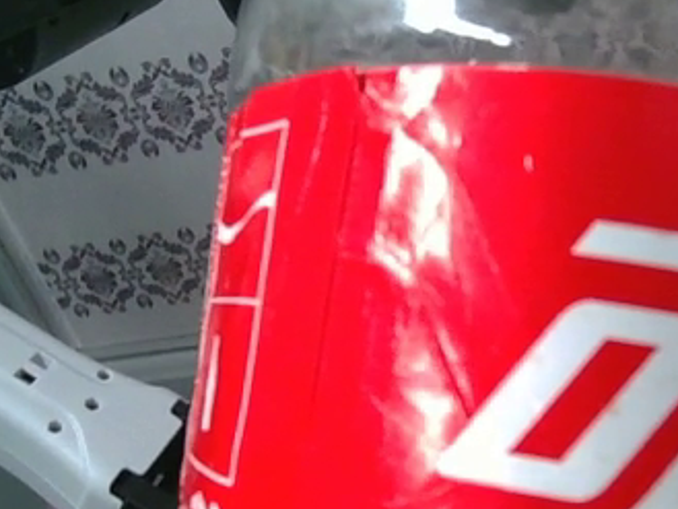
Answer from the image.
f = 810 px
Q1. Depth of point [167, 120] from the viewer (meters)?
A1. Depth: 0.638 meters.

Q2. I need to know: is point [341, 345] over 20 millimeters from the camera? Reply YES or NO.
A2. YES

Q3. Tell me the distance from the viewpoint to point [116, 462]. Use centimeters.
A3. Roughly 36.2 centimeters from the viewpoint.

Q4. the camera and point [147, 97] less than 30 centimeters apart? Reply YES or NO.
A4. NO

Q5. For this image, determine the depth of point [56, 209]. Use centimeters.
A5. 69.3 centimeters.

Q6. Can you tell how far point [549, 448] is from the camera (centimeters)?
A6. That's 4.4 centimeters.

